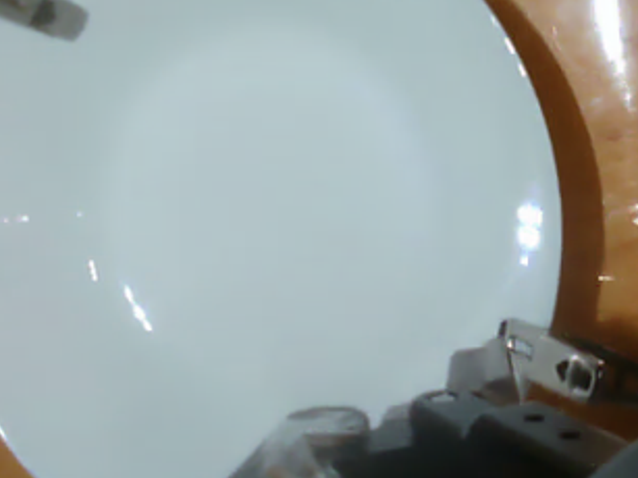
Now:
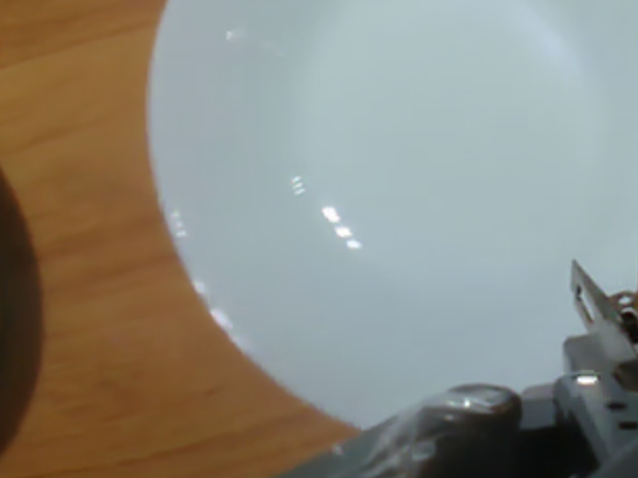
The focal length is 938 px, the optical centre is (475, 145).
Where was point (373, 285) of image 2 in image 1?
[180, 382]
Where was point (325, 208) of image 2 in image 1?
[131, 294]
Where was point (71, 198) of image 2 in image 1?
out of view
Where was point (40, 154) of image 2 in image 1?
out of view
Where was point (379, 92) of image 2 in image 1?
[196, 166]
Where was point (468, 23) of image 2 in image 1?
[295, 96]
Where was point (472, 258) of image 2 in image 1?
[292, 353]
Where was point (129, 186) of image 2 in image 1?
out of view
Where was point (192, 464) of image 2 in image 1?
out of view
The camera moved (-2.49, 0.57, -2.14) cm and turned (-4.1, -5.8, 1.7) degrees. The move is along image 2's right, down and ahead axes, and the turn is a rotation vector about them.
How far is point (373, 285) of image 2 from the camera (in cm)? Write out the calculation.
Same point in image 1: (180, 382)
Lens distortion: small
With the camera's turn undone = (180, 382) rotated by (4.1, 5.8, -1.7) degrees = (291, 314)
Disparity in x = 291 - 373 = -82 px
Pixels from centre = 291 - 475 = -184 px
Depth = (focal length · move right - pixels from centre · move ahead) / disparity = (938 · (-2.49) - (-184) · (-2.14)) / (-82) = (-2335.62 - 393.76) / (-82) = -2729.38 / (-82) = 33.3 cm
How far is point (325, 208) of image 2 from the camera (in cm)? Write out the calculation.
Same point in image 1: (131, 294)
Lens distortion: small
With the camera's turn undone = (131, 294) rotated by (4.1, 5.8, -1.7) degrees = (241, 231)
Disparity in x = 241 - 325 = -84 px
Pixels from centre = 241 - 475 = -234 px
Depth = (focal length · move right - pixels from centre · move ahead) / disparity = (938 · (-2.49) - (-234) · (-2.14)) / (-84) = (-2335.62 - 500.76) / (-84) = -2836.38 / (-84) = 33.8 cm
